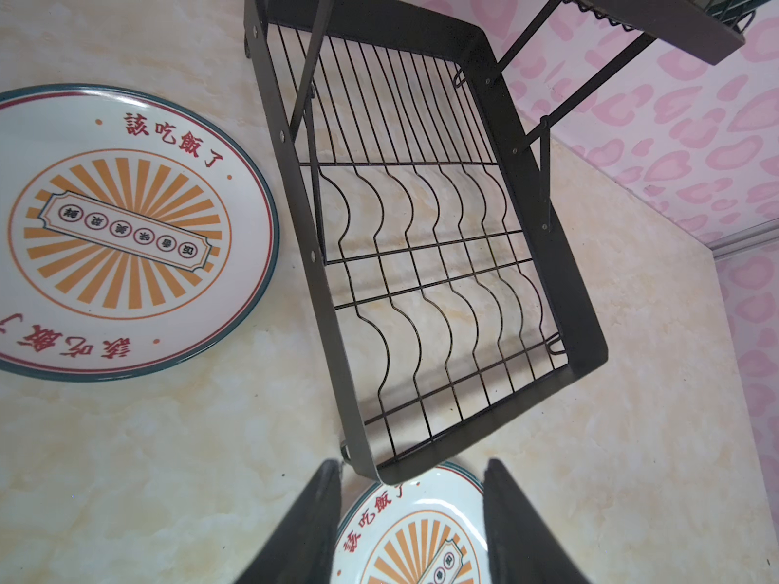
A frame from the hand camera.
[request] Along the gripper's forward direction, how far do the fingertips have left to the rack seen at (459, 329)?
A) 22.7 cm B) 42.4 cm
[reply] A
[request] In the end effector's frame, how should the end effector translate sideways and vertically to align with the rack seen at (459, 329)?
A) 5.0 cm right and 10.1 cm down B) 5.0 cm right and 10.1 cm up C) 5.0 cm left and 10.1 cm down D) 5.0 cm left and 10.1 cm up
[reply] A
